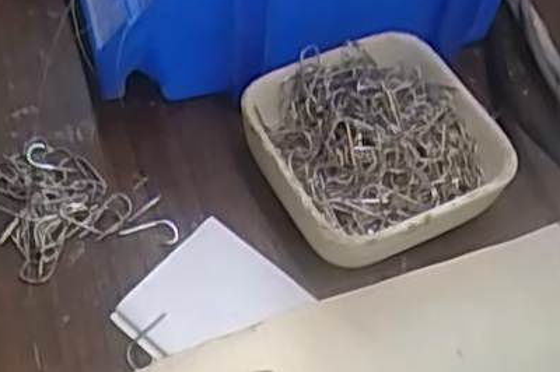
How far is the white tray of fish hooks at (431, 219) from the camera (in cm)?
31.5
